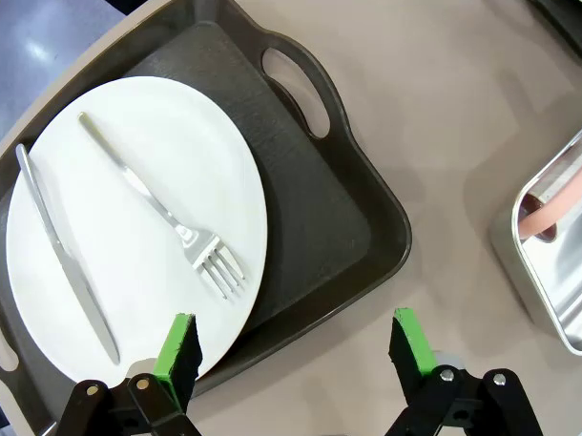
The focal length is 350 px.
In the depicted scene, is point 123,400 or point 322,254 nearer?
point 123,400

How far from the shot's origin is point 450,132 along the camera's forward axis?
24.2 centimetres

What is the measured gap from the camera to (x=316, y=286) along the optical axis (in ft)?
0.778

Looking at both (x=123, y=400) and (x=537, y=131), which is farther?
(x=537, y=131)

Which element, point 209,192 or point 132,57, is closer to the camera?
point 209,192

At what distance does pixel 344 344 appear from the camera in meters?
0.231

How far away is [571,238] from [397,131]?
6.75 inches

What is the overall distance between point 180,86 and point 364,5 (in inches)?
6.90

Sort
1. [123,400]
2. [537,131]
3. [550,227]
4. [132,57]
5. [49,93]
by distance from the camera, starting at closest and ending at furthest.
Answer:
1. [123,400]
2. [550,227]
3. [537,131]
4. [132,57]
5. [49,93]

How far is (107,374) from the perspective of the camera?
233 mm

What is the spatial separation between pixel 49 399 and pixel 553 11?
643 millimetres

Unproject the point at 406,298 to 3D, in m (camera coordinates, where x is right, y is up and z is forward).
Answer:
(0.081, -0.056, 0.230)

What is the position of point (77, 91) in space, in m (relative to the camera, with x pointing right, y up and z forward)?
(-0.197, 0.118, 0.264)

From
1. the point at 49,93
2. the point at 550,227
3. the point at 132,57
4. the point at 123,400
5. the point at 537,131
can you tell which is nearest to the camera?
the point at 123,400

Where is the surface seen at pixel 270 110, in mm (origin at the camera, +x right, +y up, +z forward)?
(-16, 83, 259)

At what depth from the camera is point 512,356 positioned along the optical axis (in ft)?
0.701

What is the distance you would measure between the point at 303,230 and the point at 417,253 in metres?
0.082

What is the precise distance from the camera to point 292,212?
24.5cm

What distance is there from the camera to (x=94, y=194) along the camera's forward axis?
0.257m

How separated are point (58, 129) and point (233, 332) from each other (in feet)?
0.776

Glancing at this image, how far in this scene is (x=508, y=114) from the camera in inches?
9.35

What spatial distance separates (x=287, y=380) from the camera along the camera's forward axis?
23.3 centimetres

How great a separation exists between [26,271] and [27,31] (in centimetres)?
226.4
